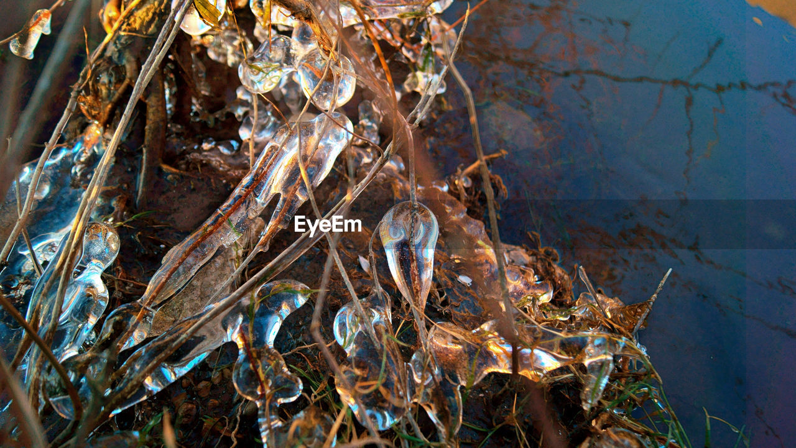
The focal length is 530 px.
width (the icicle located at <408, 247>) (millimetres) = 23
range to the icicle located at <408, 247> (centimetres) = 25
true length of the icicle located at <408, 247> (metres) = 0.06
